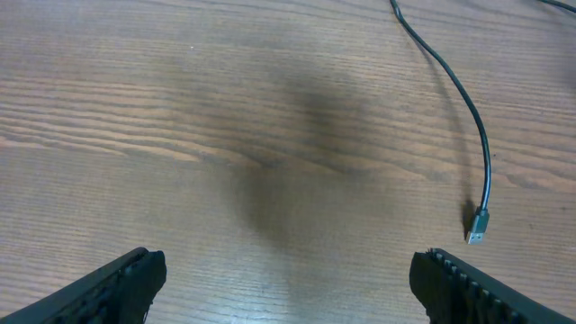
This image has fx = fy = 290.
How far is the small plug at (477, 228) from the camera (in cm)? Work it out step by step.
Actual size ~ 3.3 cm
Edge pixels: (472, 244), (483, 210)
Apparent size = sqrt((483 - 472)**2 + (244 - 210)**2) = 36 px
Depth = focal length * actual size / apparent size = 290 * 3.3 / 36 = 26.6 cm
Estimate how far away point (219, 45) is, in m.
0.334
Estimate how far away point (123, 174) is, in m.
0.285
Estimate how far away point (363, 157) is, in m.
0.290
